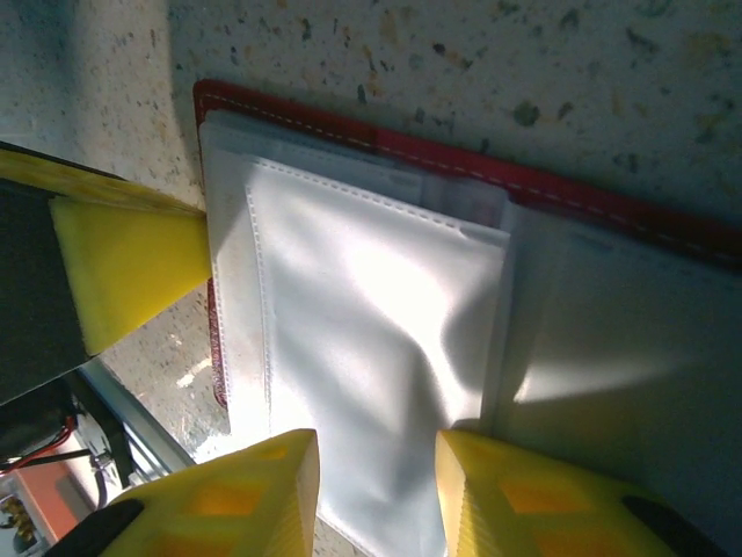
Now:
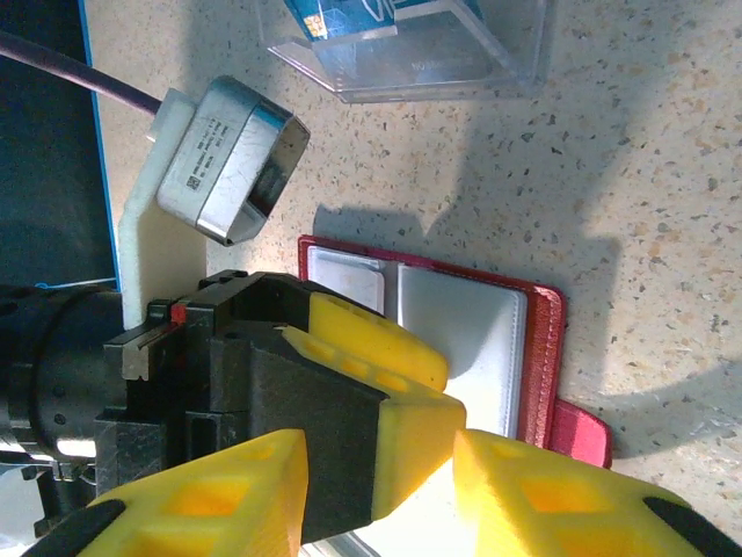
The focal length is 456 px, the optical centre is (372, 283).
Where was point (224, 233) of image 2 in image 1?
moved
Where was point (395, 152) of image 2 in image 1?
out of view
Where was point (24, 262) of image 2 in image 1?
out of view
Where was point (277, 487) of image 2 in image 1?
on the gripper
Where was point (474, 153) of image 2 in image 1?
out of view
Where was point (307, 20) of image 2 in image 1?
out of view
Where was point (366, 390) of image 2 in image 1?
moved
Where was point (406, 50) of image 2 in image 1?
out of view
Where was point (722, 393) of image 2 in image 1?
out of view
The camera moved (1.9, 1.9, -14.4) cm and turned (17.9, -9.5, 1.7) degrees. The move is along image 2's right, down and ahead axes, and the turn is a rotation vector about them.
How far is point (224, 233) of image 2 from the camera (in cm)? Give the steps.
In image 1: it moved, so can't triangulate
Depth ~ 12.4 cm
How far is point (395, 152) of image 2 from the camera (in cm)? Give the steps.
In image 1: out of view, so can't triangulate
Depth ~ 20.2 cm
